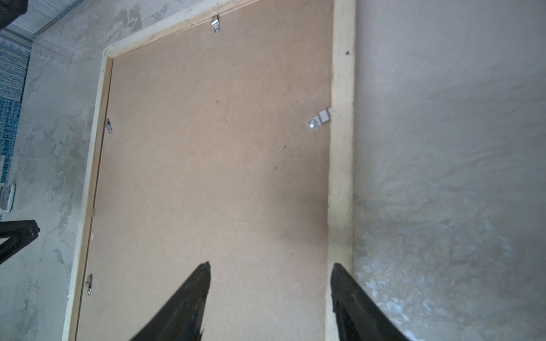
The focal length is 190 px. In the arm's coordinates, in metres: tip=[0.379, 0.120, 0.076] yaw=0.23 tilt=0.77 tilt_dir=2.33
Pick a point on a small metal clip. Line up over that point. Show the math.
Small metal clip: at (215, 23)
Going straight down, the gripper lands at: (302, 251)
Gap right in the picture ≈ -0.088 m
Gap up in the picture ≈ 0.219 m
Picture right, in the arm's axes = (cos(yaw), sin(yaw)) = (cos(0.23), sin(0.23)) = (0.974, 0.228)
Picture up, in the arm's axes = (-sin(yaw), cos(yaw)) = (-0.228, 0.974)
Move = gap right × picture right + gap up × picture up = -0.088 × (0.974, 0.228) + 0.219 × (-0.228, 0.974) = (-0.136, 0.193) m
Goal = tip + move = (0.379, 0.120) + (-0.136, 0.193) = (0.243, 0.313) m
Length of the move = √((-0.136)² + 0.193²) = 0.236 m
Lined up before moving (within 0.02 m)? 0.236 ≥ 0.02, so no
